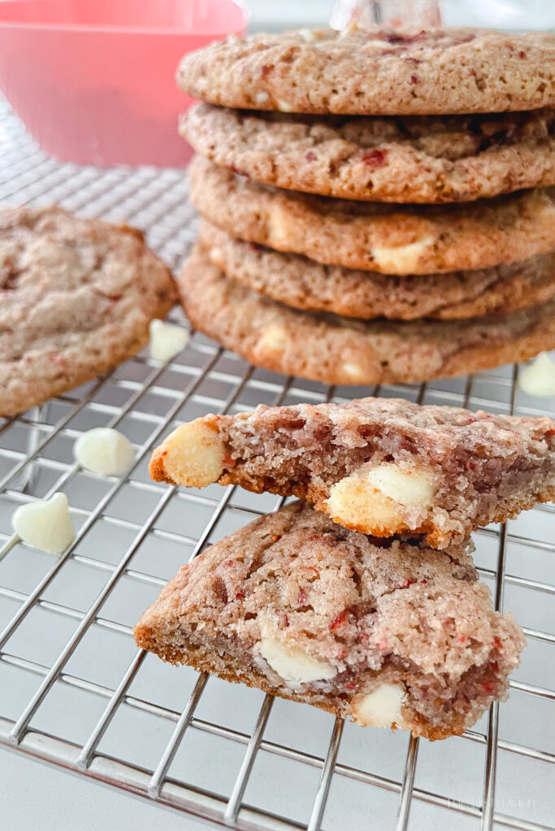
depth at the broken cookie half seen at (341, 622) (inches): 7.3
